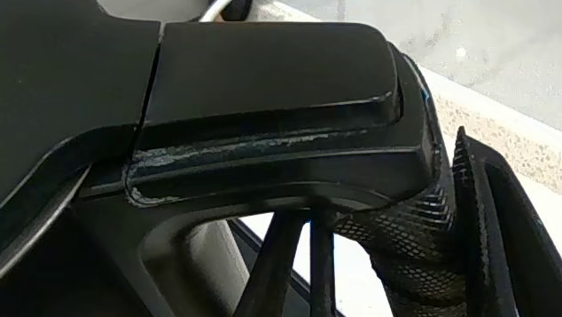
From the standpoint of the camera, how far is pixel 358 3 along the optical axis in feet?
1.73

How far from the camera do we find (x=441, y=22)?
0.47 m

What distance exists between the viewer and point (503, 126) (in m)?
0.46

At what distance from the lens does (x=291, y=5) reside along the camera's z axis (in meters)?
0.59

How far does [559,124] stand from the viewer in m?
0.44

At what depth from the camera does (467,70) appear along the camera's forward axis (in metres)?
0.48

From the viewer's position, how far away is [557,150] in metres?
0.44
